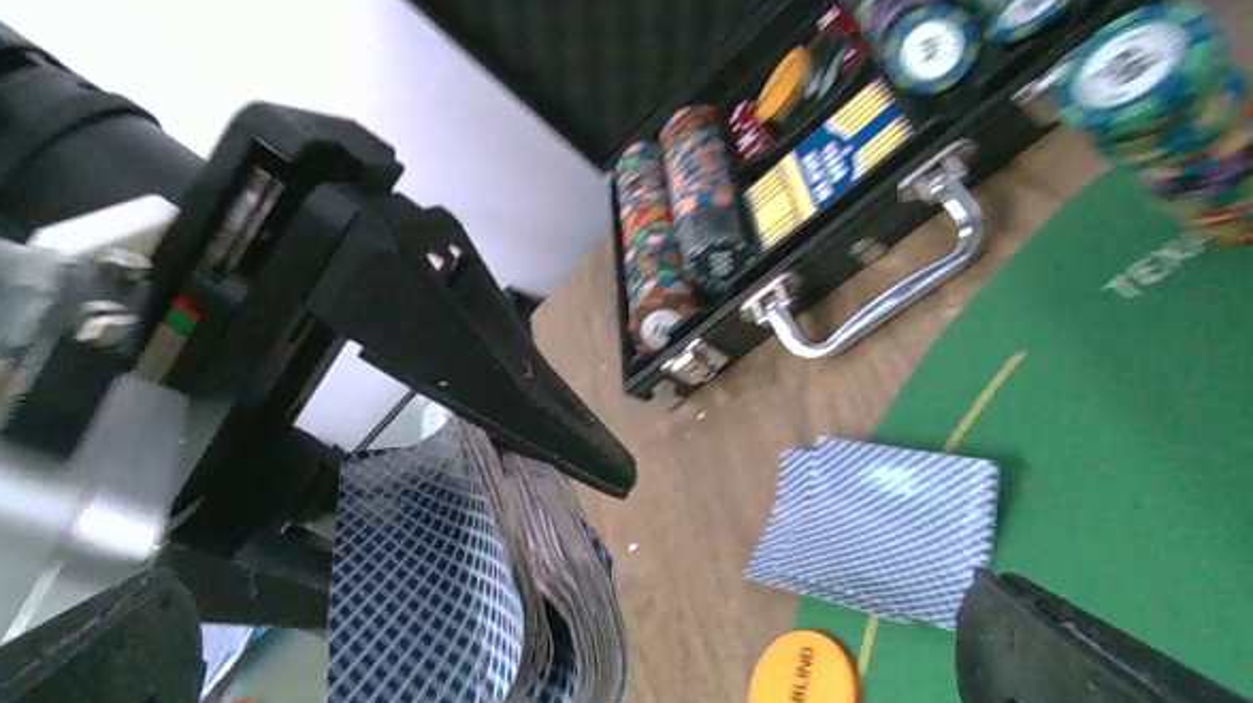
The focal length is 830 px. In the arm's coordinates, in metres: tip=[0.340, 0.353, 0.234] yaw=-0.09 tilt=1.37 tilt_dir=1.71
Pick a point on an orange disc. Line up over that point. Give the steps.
Orange disc: at (806, 684)
Where the gripper would land: below the image
Offset right in the image ≈ -0.110 m
Offset up in the image ≈ 0.093 m
Image right, in the arm's axes = (cos(yaw), sin(yaw)) = (cos(-0.09), sin(-0.09)) = (0.996, -0.090)
Image up, in the arm's axes = (-sin(yaw), cos(yaw)) = (0.090, 0.996)
Move = offset right × image right + offset up × image up = -0.110 × (0.996, -0.090) + 0.093 × (0.090, 0.996) = (-0.101, 0.103) m
Target = tip + move = (0.340, 0.353) + (-0.101, 0.103) = (0.239, 0.456) m
Distance to move = √((-0.101)² + 0.103²) = 0.144 m
Lined up before the move (within 0.02 m)? 0.144 ≥ 0.02, so no
